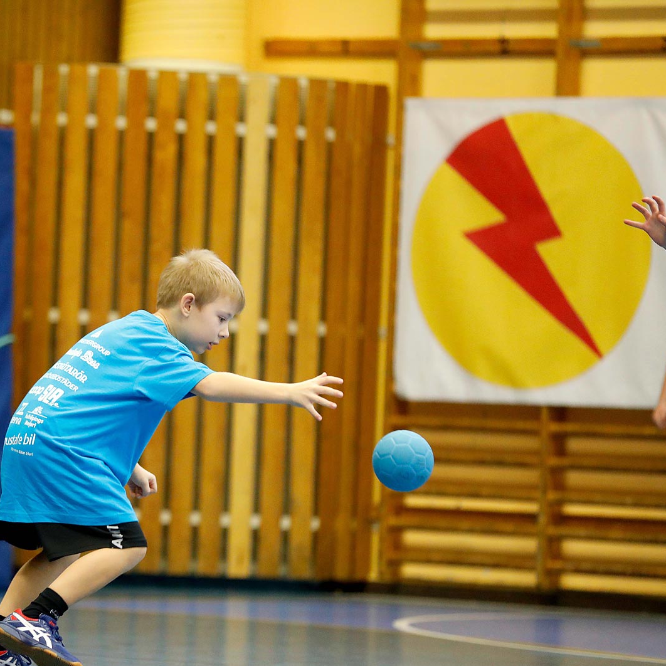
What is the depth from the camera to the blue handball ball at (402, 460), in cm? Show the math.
Opposite edges: (372, 460), (434, 460)
Real span across the line of sight ≈ 21.5 cm
Span in pixels = 434 - 372 = 62 px
Focal length ≈ 2790 px
Distance = focal length × real span / span in pixels = 2790 × 21.5 / 62 = 967.5 cm
